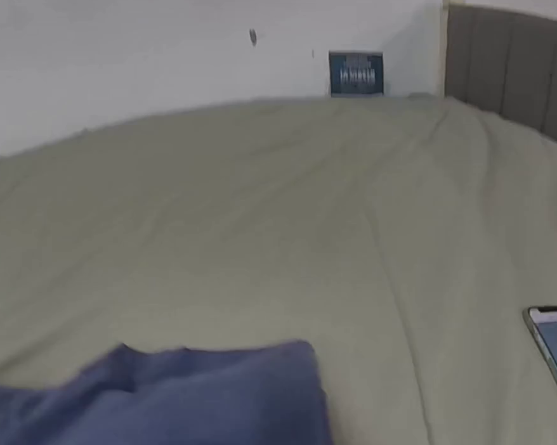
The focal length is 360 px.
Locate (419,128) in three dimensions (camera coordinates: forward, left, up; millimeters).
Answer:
(713, -289, 204)

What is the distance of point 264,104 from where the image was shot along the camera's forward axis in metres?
0.933

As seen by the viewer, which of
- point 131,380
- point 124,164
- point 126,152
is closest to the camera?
point 131,380

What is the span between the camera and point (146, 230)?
16.90 inches

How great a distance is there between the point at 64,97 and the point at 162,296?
102.5 cm

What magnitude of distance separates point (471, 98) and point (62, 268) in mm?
1040

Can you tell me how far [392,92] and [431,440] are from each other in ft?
3.798

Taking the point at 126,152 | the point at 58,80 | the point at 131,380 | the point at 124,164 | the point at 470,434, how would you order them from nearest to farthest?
the point at 470,434 < the point at 131,380 < the point at 124,164 < the point at 126,152 < the point at 58,80

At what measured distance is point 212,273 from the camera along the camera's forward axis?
35.2 centimetres

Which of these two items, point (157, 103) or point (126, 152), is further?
point (157, 103)

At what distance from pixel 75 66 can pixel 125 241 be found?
35.21 inches

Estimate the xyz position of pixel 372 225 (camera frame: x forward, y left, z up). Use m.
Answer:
(0.415, -0.109, -0.001)

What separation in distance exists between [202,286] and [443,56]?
1.119 metres

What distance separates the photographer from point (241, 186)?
511 mm

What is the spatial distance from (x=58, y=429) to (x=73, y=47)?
3.745ft

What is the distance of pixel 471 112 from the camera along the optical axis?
0.811 m

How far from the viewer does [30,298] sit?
1.086 ft

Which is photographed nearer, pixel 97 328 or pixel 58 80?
pixel 97 328

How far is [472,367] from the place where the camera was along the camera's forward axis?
251 millimetres

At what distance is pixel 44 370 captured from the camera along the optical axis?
0.248m

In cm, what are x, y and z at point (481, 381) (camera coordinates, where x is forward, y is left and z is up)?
(23.9, -16.6, -11.0)

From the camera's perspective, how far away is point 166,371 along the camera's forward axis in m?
0.243

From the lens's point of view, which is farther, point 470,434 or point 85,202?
point 85,202
